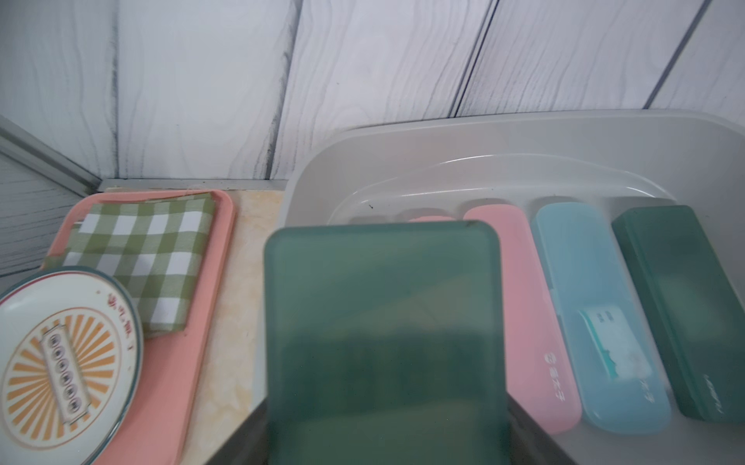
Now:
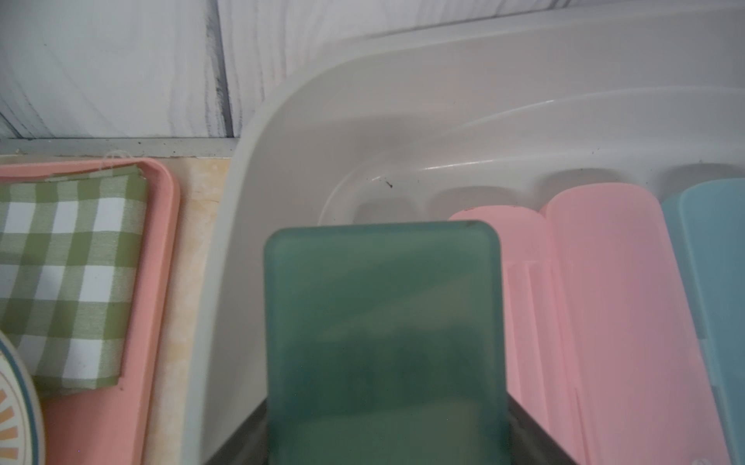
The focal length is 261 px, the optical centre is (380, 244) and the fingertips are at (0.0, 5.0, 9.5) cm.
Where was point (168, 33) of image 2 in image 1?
[250, 121]
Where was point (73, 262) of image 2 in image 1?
[162, 251]
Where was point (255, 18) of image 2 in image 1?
[299, 116]
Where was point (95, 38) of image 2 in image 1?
[208, 122]
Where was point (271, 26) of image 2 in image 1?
[307, 120]
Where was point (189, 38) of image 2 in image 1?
[261, 124]
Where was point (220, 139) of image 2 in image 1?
[260, 180]
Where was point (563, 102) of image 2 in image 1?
[477, 158]
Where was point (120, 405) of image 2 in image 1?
[184, 345]
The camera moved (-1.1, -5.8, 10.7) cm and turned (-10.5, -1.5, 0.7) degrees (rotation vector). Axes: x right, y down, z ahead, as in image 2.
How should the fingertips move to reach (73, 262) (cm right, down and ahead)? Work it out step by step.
Match in image 1: (162, 251)
Lens distortion: small
Without the rotation = (162, 251) rotated by (10.5, 1.5, -0.7) degrees = (171, 206)
Disparity in x = 171 - 73 = 98 px
Pixels from centre = 171 - 380 = -209 px
Depth = (focal length × move right - pixels from centre × move ahead) / disparity = (261 × (-1.1) - (-209) × 10.7) / 98 = (-287.1 - (-2236.3)) / 98 = 1949.2 / 98 = 19.9 cm
Right of the camera ≈ -23.5 cm
Down from the camera ≈ 1.2 cm
From the fingertips = (right, down, depth) - fingertips = (-23.5, 1.2, 19.9) - (0.0, 5.0, 9.5) = (-23.5, -3.8, 10.4) cm
Would the fingertips close on that exact spot? no
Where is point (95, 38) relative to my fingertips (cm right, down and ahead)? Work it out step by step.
Match in image 1: (208, 122)
Lens distortion: small
Without the rotation = (208, 122) rotated by (10.5, 1.5, -0.7) degrees = (197, 63)
Disparity in x = 197 - 95 = 102 px
Pixels from centre = 197 - 380 = -183 px
Depth = (focal length × move right - pixels from centre × move ahead) / disparity = (261 × (-1.1) - (-183) × 10.7) / 102 = (-287.1 - (-1958.1)) / 102 = 1671 / 102 = 16.4 cm
Right of the camera ≈ -17.9 cm
Down from the camera ≈ -12.2 cm
From the fingertips = (right, down, depth) - fingertips = (-17.9, -12.2, 16.4) - (0.0, 5.0, 9.5) = (-17.9, -17.2, 6.9) cm
Would the fingertips close on that exact spot? no
